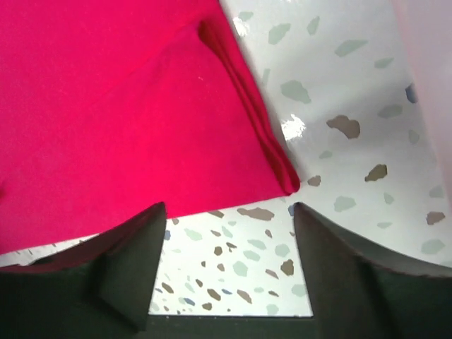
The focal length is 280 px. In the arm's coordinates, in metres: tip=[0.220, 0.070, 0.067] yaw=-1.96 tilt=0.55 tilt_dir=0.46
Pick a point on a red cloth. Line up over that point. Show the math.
Red cloth: at (132, 107)
Going straight down, the gripper lands at: (263, 163)
Offset right in the picture: about -0.110 m
Offset up in the picture: about 0.026 m
Picture right, in the arm's axes = (cos(yaw), sin(yaw)) = (cos(-1.96), sin(-1.96)) = (-0.379, -0.925)
Picture up, in the arm's axes = (-sin(yaw), cos(yaw)) = (0.925, -0.379)
Move = offset right * picture right + offset up * picture up = -0.110 * (-0.379, -0.925) + 0.026 * (0.925, -0.379) = (0.066, 0.092) m
Target = tip + move = (0.220, 0.070) + (0.066, 0.092) = (0.286, 0.162) m
Length of the move = sqrt(0.066^2 + 0.092^2) = 0.113 m
Already lined up (within 0.02 m)? 0.113 >= 0.02, so no
